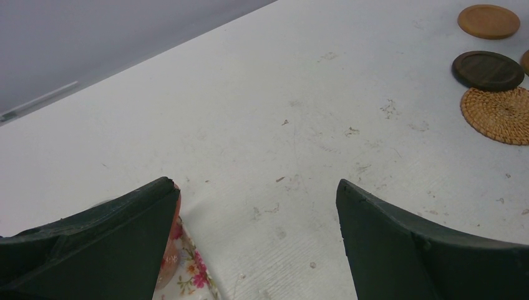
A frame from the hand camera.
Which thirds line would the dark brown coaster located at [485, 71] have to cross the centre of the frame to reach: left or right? left
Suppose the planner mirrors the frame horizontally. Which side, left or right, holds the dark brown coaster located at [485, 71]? left
